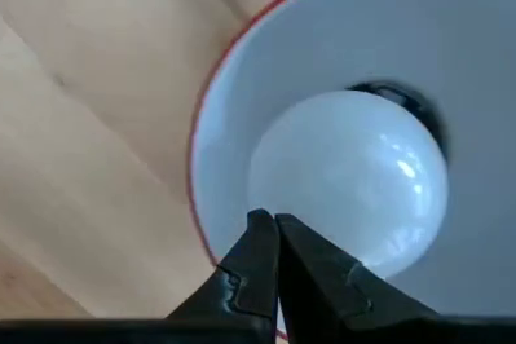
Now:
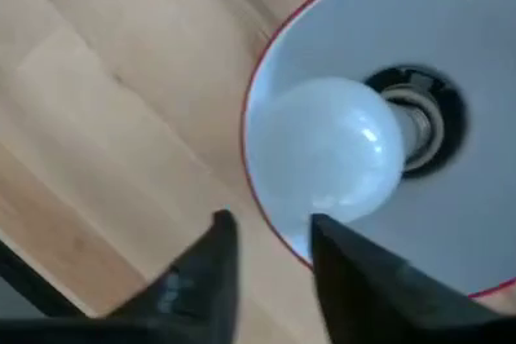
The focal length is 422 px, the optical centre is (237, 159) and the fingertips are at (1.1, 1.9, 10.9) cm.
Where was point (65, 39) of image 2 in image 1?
out of view
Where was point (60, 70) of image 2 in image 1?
out of view
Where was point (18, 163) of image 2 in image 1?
out of view
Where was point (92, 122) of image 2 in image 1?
[24, 132]
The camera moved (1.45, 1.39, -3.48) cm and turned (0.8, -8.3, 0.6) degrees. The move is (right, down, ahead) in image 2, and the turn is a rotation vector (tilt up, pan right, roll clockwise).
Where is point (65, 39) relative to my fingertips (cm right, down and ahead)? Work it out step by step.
Match in image 1: out of view, so can't triangulate
Estimated depth ~ 25.8 cm
Right of the camera = (x - centre x) * depth / focal length = (65 - 237) * 25.8 / 422 = -10.5 cm
Down from the camera = (y - centre y) * depth / focal length = (39 - 159) * 25.8 / 422 = -7.3 cm
Offset = (right, down, depth) - fingertips = (-10.5, -7.3, 25.8) - (1.1, 1.9, 10.9) = (-11.6, -9.2, 14.9) cm
Would closing now pinch that exact spot? no
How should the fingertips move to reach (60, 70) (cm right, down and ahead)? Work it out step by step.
Match in image 1: out of view, so can't triangulate
Estimated depth ~ 26.1 cm
Right of the camera ~ -11.1 cm
Down from the camera ~ -5.6 cm
Offset = (right, down, depth) - fingertips = (-11.1, -5.6, 26.1) - (1.1, 1.9, 10.9) = (-12.2, -7.5, 15.2) cm
Would closing now pinch that exact spot? no
